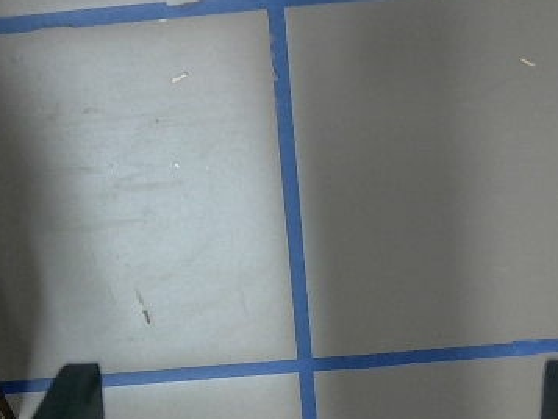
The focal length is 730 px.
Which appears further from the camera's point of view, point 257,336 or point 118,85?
point 257,336

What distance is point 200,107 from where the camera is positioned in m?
0.436

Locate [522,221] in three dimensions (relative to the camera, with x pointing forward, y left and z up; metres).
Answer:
(0.457, -0.151, -0.007)

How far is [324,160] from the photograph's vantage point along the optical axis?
1.462ft

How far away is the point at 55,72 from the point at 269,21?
130 millimetres

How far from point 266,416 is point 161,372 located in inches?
3.04

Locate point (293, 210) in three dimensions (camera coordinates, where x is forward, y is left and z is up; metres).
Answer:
(0.455, -0.009, 0.000)

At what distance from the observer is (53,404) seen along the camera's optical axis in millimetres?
125

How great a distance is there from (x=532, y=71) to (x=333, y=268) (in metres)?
0.168

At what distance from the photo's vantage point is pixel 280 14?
42.1 cm

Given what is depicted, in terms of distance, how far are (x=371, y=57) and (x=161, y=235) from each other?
169mm

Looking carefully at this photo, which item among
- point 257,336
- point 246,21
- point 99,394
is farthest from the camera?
point 257,336

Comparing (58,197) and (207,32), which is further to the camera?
(58,197)

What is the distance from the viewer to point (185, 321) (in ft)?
1.566

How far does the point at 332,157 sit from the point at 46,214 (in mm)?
182

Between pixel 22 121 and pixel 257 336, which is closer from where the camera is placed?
pixel 22 121

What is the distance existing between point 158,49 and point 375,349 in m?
0.236

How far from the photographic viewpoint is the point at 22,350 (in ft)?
1.586

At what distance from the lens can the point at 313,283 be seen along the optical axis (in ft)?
1.540

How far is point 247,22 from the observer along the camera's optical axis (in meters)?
0.422

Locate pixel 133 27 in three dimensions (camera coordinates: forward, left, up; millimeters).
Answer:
(423, 85, 106)

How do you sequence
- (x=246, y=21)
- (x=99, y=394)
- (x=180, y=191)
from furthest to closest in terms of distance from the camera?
(x=180, y=191) → (x=246, y=21) → (x=99, y=394)

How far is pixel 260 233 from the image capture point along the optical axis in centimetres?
46.0
